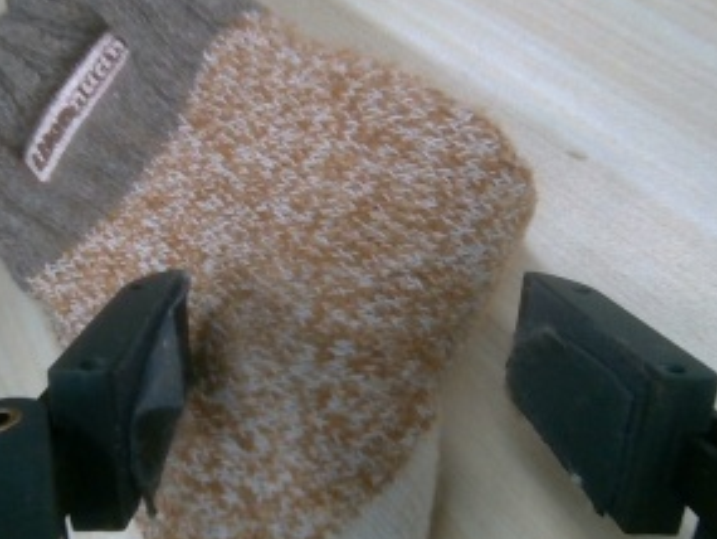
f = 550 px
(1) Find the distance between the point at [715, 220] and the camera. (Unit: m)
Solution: Approximately 0.123 meters.
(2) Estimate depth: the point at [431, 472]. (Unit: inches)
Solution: Close to 3.7 inches.
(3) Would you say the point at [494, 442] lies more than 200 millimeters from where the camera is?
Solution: No
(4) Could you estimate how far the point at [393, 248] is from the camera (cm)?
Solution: That's 9.2 centimeters.
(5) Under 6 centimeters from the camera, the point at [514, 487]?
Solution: No
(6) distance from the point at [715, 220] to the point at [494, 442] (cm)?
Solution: The distance is about 6.6 centimeters.
